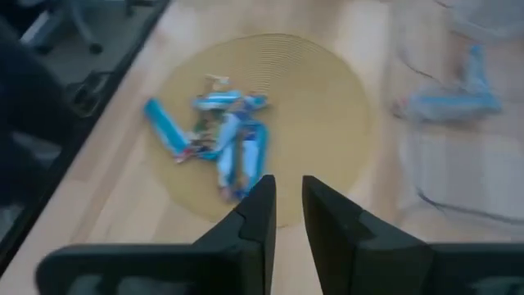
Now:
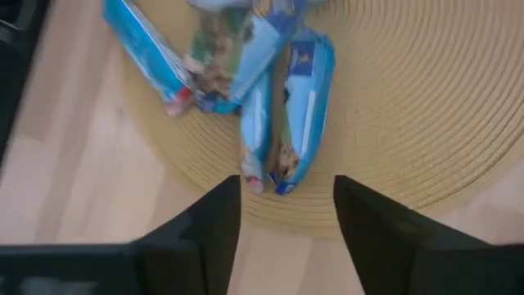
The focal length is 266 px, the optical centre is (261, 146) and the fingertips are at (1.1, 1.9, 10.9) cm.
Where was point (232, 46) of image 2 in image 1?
[216, 125]
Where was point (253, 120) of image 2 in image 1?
[225, 161]
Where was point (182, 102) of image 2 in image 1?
[185, 155]
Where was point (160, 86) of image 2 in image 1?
[173, 148]
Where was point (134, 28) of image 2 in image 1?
[162, 118]
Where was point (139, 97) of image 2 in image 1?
[157, 154]
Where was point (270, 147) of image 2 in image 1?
[234, 176]
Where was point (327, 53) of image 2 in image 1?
[264, 130]
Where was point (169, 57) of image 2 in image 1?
[181, 132]
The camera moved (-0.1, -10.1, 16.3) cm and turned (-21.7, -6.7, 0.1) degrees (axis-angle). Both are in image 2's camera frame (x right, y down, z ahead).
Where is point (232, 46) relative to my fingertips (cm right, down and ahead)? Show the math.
Match in image 1: (216, 125)
Lens distortion: small
With the camera's turn undone = (216, 125) rotated by (21.7, 6.7, -0.1) degrees = (245, 16)
Shift in y = 16 - 46 = -30 px
Pixels from centre = 16 - 146 = -130 px
Depth = (focal length * move down - pixels from centre * move ahead) / shift = (266 * (-10.1) - (-130) * 16.3) / (-30) = (-2686.6 - (-2119)) / (-30) = -567.6 / (-30) = 18.9 cm
Right of the camera = (x - centre x) * depth / focal length = (232 - 261) * 18.9 / 266 = -2.1 cm
Down from the camera = (y - centre y) * depth / focal length = (46 - 146) * 18.9 / 266 = -7.1 cm
From the fingertips = (right, down, depth) - fingertips = (-2.1, -7.1, 18.9) - (1.1, 1.9, 10.9) = (-3.2, -9.0, 8.0) cm
Would closing now pinch that exact spot? no
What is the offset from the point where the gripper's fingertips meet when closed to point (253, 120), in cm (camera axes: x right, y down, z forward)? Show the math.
Match in image 1: (225, 161)
Lens distortion: small
With the camera's turn undone = (225, 161) rotated by (21.7, 6.7, -0.1) degrees = (256, 57)
Shift in y = 57 - 120 = -63 px
Pixels from centre = 57 - 146 = -89 px
Depth = (focal length * move down - pixels from centre * move ahead) / shift = (266 * (-10.1) - (-89) * 16.3) / (-63) = (-2686.6 - (-1450.7)) / (-63) = -1235.9 / (-63) = 19.6 cm
Right of the camera = (x - centre x) * depth / focal length = (253 - 261) * 19.6 / 266 = -0.6 cm
Down from the camera = (y - centre y) * depth / focal length = (120 - 146) * 19.6 / 266 = -1.9 cm
From the fingertips = (right, down, depth) - fingertips = (-0.6, -1.9, 19.6) - (1.1, 1.9, 10.9) = (-1.7, -3.8, 8.7) cm
Would closing now pinch that exact spot? no
